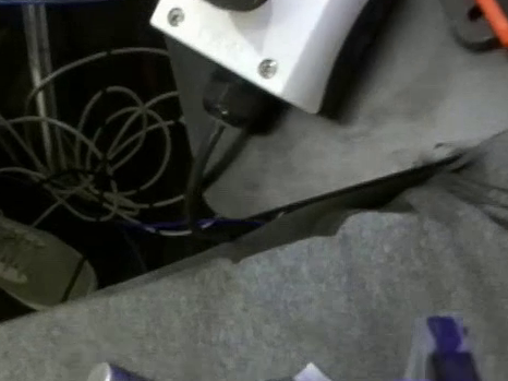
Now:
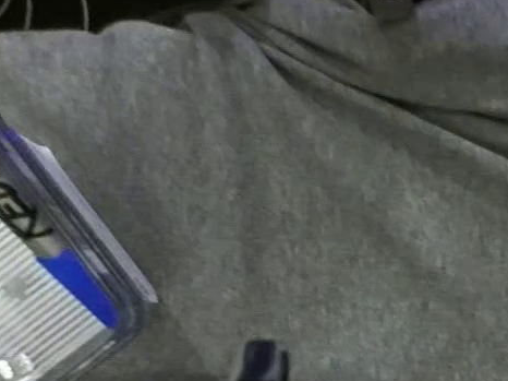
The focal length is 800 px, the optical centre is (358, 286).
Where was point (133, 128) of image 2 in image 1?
[386, 317]
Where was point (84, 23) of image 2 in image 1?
[317, 226]
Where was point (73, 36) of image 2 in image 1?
[312, 244]
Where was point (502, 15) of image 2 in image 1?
out of view
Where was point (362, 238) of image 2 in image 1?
out of view
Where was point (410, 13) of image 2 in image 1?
out of view
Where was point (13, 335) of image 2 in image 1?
out of view
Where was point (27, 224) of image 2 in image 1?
out of view
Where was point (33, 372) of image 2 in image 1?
out of view
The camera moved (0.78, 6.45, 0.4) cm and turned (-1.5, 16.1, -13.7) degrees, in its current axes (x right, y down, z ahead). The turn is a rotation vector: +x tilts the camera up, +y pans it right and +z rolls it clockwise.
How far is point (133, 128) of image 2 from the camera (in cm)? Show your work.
Same point in image 1: (386, 317)
Lens distortion: small
Corrected for the turn = (386, 317) rotated by (1.5, -16.1, 13.7) degrees = (153, 275)
Disparity in y = 275 - 128 = 147 px
Pixels from centre = 275 - 286 = -11 px
Depth = (focal length · move down - pixels from centre · move ahead) / disparity = (800 · 6.45 - (-11) · 0.4) / 147 = (5160 - (-4.4)) / 147 = 5164.4 / 147 = 35.1 cm
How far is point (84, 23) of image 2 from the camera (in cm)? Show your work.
Same point in image 1: (317, 226)
Lens distortion: small
Corrected for the turn = (317, 226) rotated by (1.5, -16.1, 13.7) degrees = (103, 165)
Disparity in y = 165 - 23 = 142 px
Pixels from centre = 165 - 286 = -121 px
Depth = (focal length · move down - pixels from centre · move ahead) / disparity = (800 · 6.45 - (-121) · 0.4) / 142 = (5160 - (-48.4)) / 142 = 5208.4 / 142 = 36.7 cm
